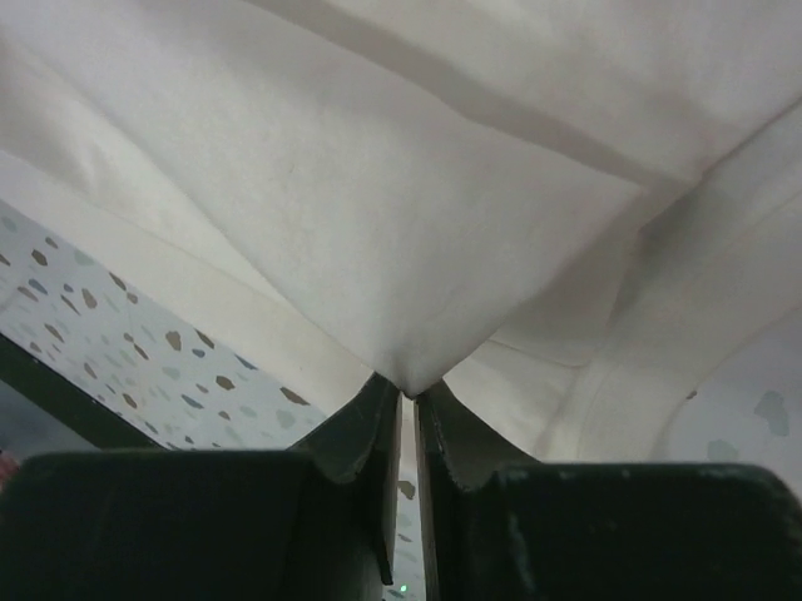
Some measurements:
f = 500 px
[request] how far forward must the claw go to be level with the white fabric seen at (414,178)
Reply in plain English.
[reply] The forward distance from the fingertips along the approach axis to the white fabric seen at (414,178) is 2.6 cm.
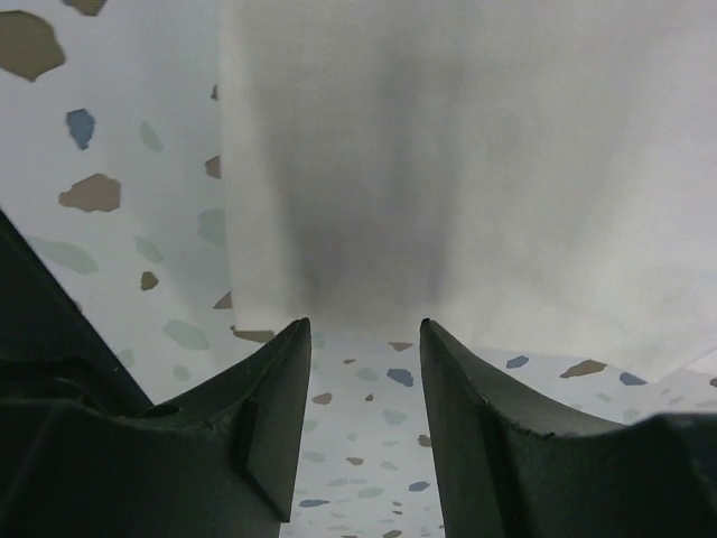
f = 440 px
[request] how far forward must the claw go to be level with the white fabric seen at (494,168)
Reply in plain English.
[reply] The forward distance from the fingertips along the approach axis to the white fabric seen at (494,168) is 2.1 cm.
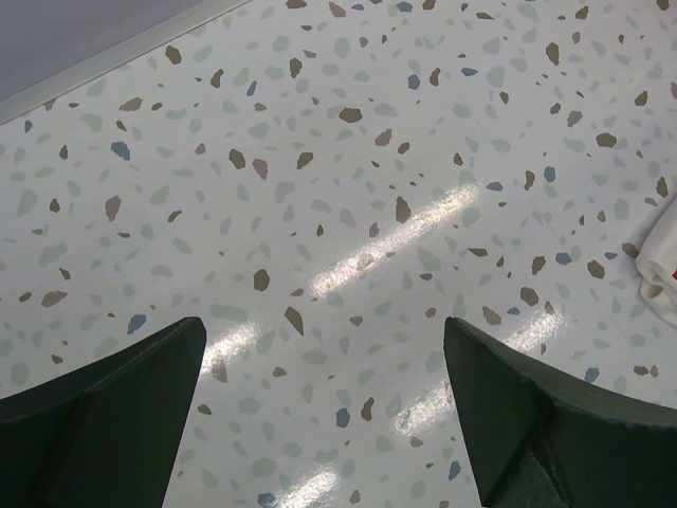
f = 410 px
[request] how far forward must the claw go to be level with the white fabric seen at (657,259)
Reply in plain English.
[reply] The forward distance from the fingertips along the approach axis to the white fabric seen at (657,259) is 15.3 cm.
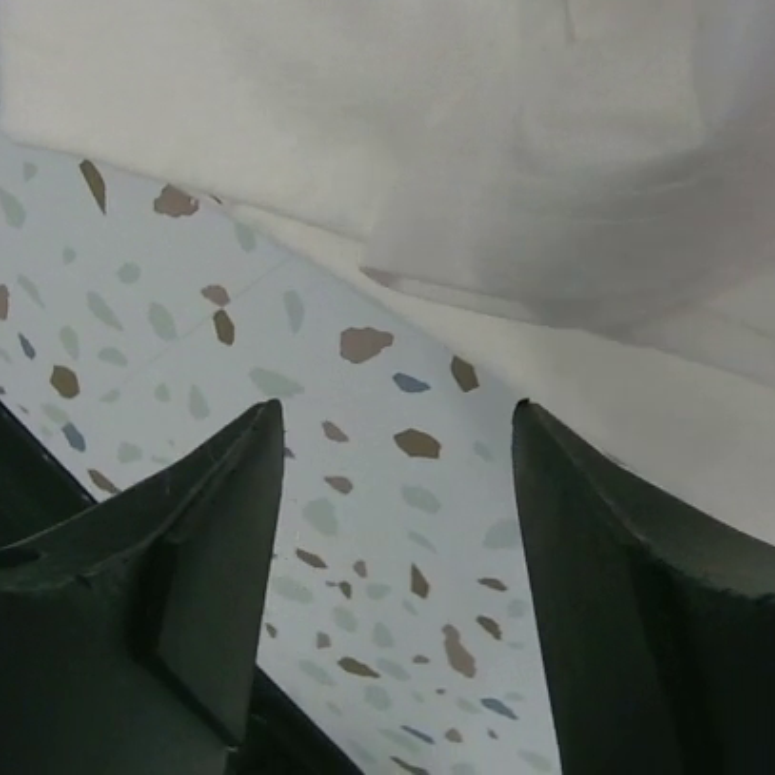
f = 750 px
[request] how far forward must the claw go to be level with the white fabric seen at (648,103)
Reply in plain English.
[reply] The forward distance from the fingertips along the approach axis to the white fabric seen at (648,103) is 5.9 cm.
